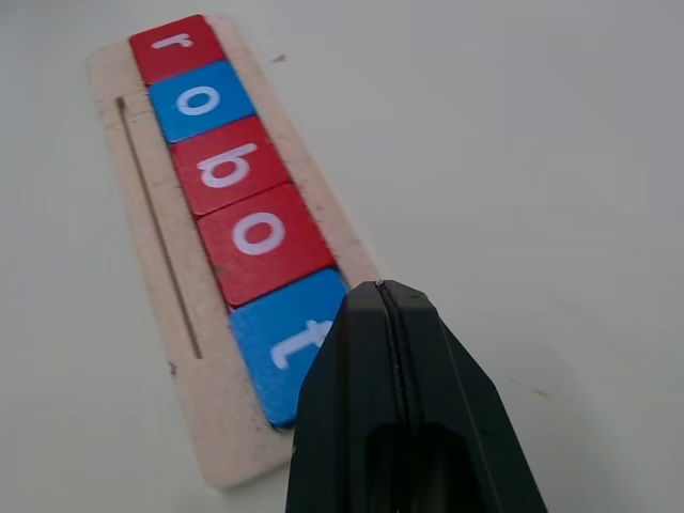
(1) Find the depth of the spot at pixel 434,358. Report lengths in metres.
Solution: 0.068 m
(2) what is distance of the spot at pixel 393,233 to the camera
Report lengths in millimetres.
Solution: 129 mm
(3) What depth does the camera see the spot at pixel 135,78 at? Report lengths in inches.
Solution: 6.2 in
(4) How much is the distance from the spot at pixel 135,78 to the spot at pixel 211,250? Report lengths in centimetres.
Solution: 8.5 cm
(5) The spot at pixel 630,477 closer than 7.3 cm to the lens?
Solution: no
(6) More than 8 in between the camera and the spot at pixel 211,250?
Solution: no
